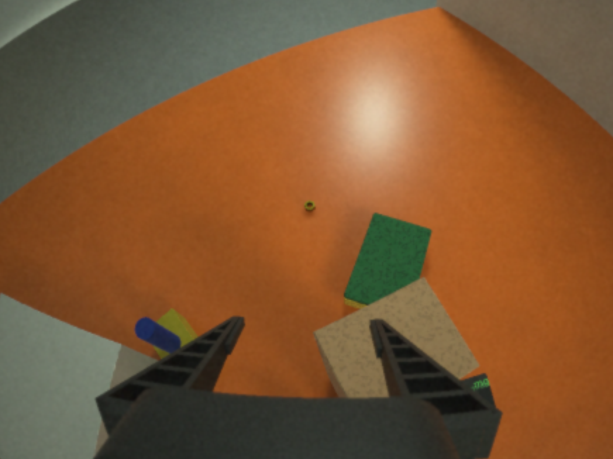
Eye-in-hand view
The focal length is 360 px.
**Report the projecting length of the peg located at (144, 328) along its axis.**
2.5 in

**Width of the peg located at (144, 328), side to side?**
0.9 in

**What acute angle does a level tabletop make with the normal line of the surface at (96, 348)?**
90 deg

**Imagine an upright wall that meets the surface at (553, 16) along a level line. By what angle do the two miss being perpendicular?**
90 deg

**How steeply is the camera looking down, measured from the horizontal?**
60 deg

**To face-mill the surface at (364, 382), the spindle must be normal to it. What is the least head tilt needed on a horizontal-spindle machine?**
90 deg

